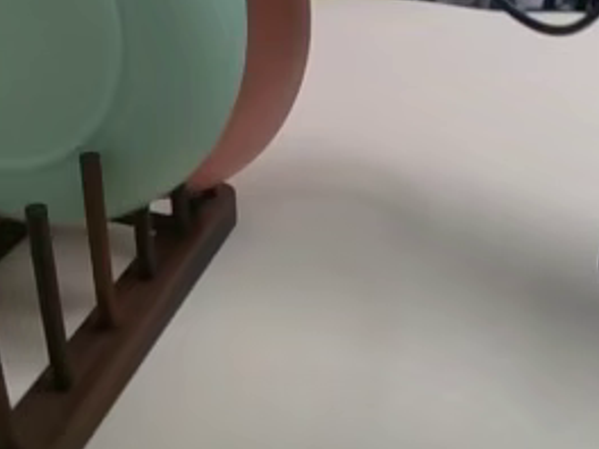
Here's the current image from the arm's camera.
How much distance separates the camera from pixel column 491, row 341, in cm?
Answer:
35 cm
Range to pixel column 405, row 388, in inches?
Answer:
13 in
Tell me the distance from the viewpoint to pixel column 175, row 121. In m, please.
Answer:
0.31 m
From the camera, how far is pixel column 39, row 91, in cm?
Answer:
31 cm
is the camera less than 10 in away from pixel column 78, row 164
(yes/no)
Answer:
no
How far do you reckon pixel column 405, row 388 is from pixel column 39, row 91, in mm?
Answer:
168 mm
